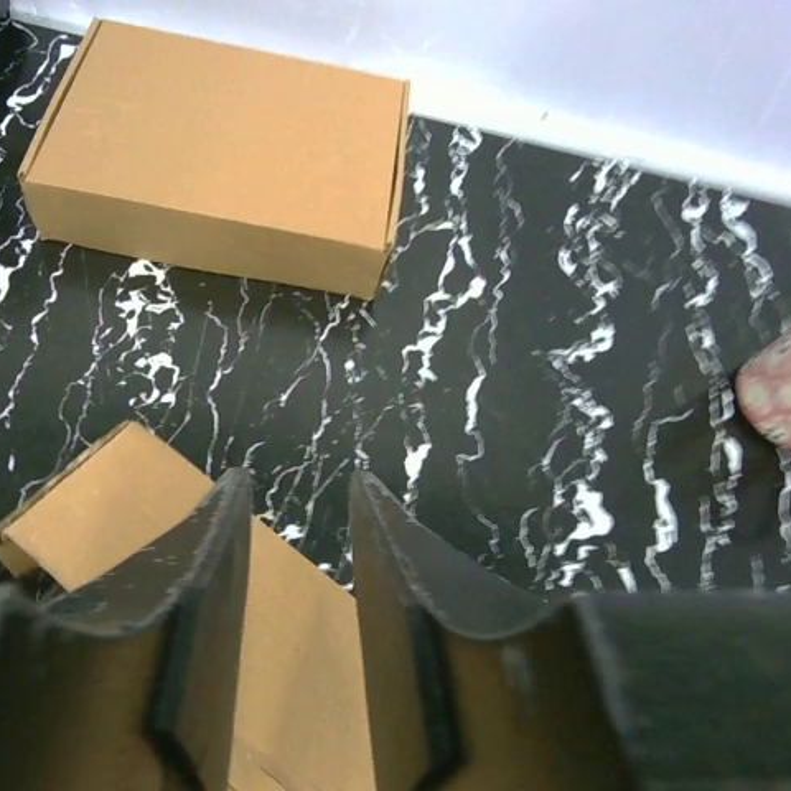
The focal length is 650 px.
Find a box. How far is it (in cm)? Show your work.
Pixel: (185, 152)
Opposite edges: (43, 123), (400, 194)
Size in the image = sqrt((400 - 43)**2 + (194 - 123)**2) = 364 px
Physical size ~ 26.4 cm
Depth = focal length * physical size / size in the image = 650 * 26.4 / 364 = 47.1 cm
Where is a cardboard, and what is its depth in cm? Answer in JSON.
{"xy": [302, 729], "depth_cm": 20.5}
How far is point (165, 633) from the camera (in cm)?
6.4
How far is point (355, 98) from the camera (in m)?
0.508
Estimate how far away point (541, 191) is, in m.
0.573
